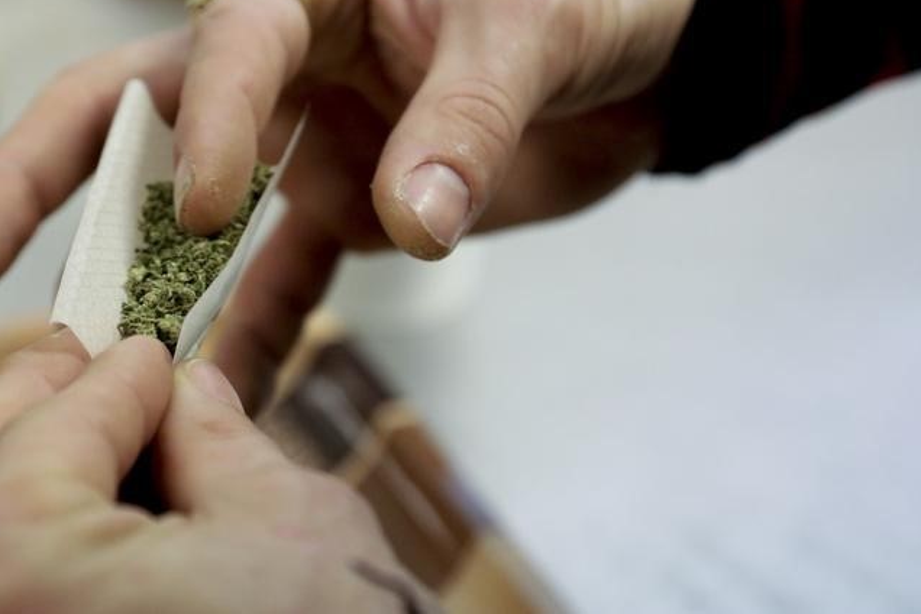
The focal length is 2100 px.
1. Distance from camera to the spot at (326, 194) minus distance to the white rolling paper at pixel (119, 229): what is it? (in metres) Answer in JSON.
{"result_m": 0.101}
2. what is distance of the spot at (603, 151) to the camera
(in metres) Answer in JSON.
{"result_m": 0.503}
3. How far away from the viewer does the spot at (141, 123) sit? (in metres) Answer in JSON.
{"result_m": 0.426}
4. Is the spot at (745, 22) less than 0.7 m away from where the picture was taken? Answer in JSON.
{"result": true}
